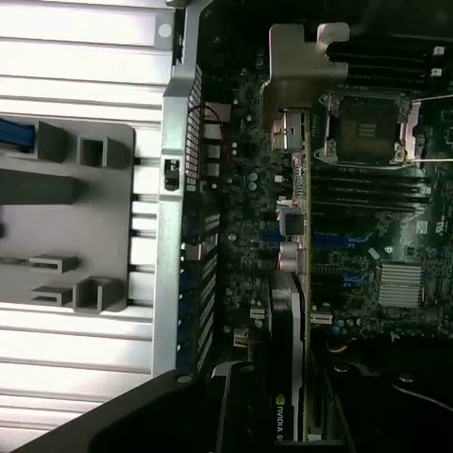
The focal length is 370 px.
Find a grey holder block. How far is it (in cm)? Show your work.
Pixel: (95, 293)
Endpoints: (73, 295), (124, 295)
Span in the image = 124 - 73 = 51 px
True span ≈ 5.4 cm
Distance from the camera = focal length × true span / span in the image = 370 × 5.4 / 51 = 39.2 cm
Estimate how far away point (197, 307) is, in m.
0.29
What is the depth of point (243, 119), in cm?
38.1
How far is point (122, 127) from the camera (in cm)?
40.0
